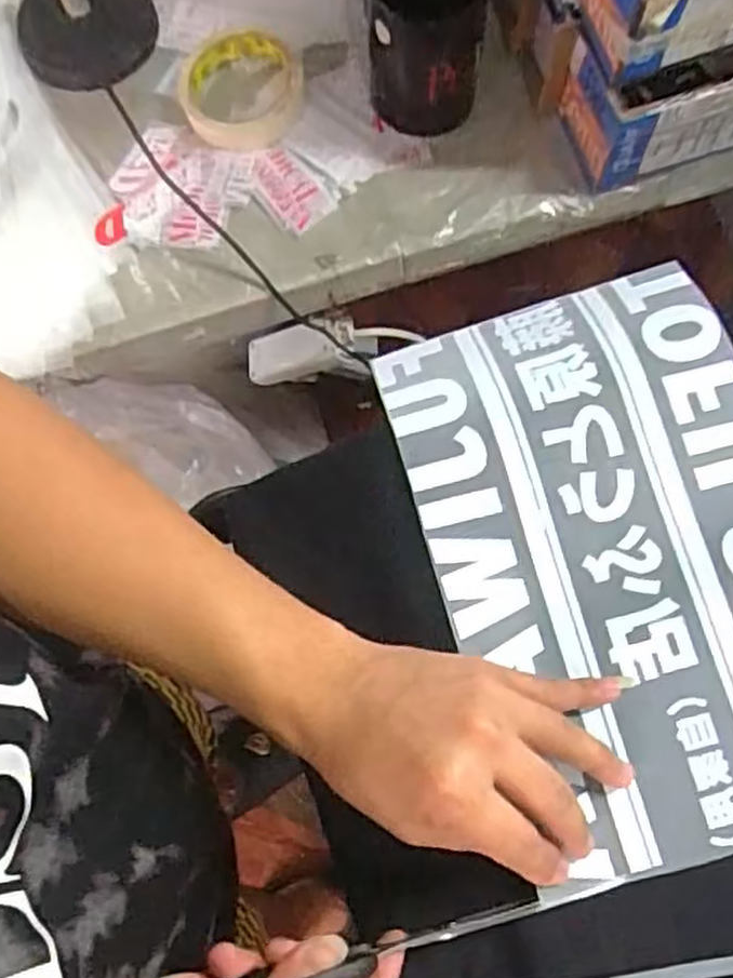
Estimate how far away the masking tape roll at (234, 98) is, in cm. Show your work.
Edge pixels: (178, 90), (304, 90)
Real span ≈ 9.2 cm
Apparent span = 304 - 178 = 126 px
Focal length ≈ 810 px
Depth = focal length * real span / apparent span = 810 * 9.2 / 126 = 59.1 cm
